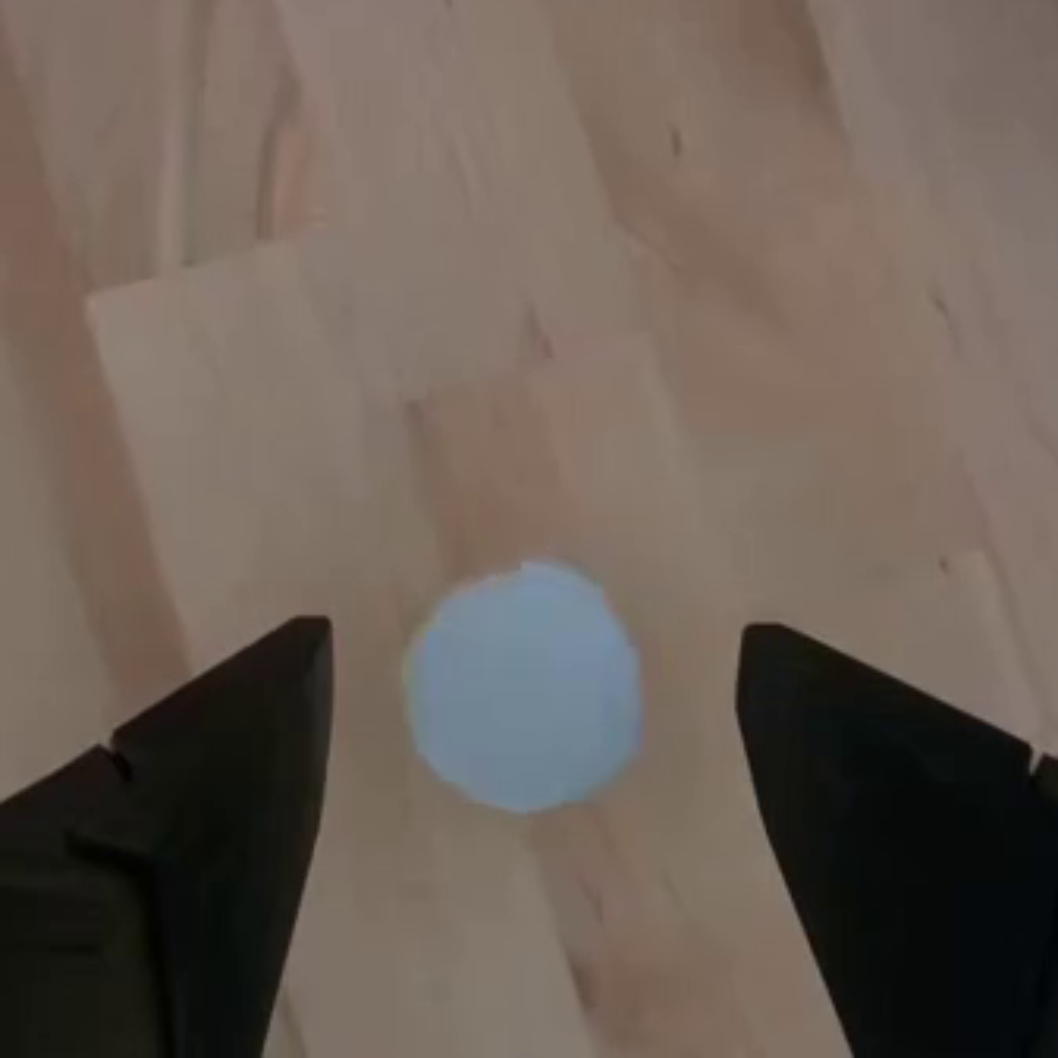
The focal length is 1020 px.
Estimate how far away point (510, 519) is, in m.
0.184
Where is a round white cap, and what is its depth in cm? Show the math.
Position in the image: (522, 682)
Edges: (484, 575), (560, 804)
Size in pixels = √((560 − 484)² + (804 − 575)²) = 241 px
Physical size ≈ 2.7 cm
Distance = focal length × physical size ÷ size in pixels = 1020 × 2.7 ÷ 241 = 11.4 cm
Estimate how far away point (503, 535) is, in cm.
18.4
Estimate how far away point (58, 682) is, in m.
0.177
